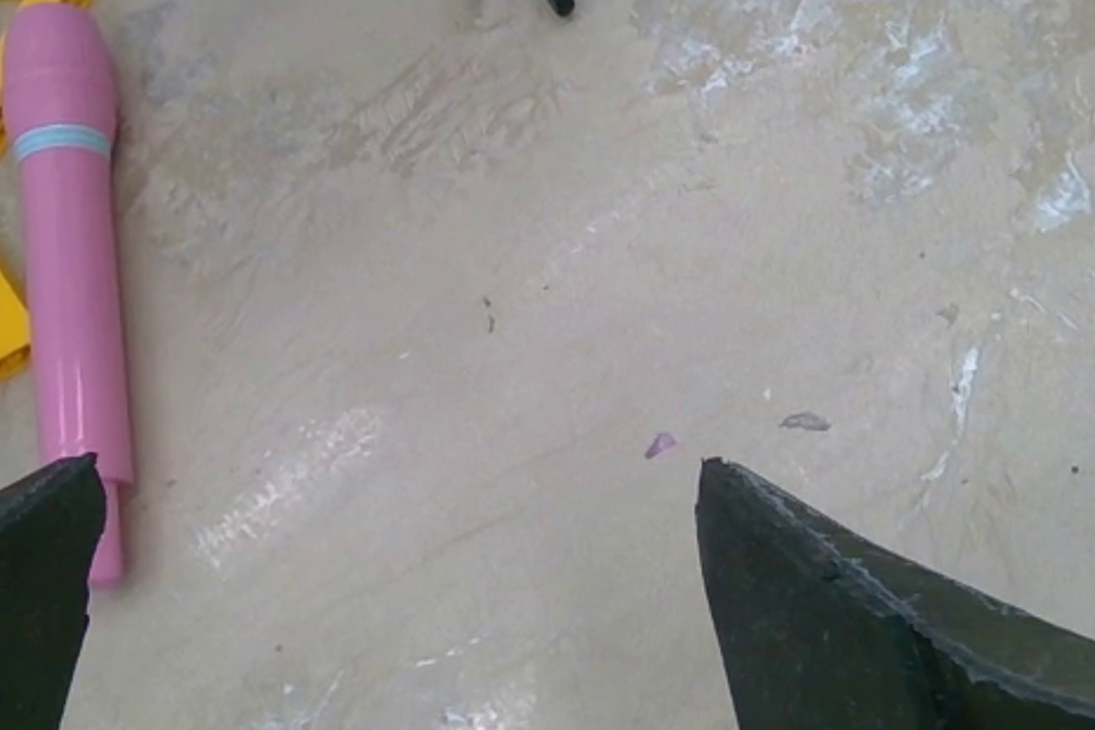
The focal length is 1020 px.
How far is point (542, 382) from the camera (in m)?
0.35
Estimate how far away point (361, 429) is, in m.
0.36
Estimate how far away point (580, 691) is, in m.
0.32
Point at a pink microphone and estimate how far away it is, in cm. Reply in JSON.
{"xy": [60, 93], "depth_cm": 39.7}
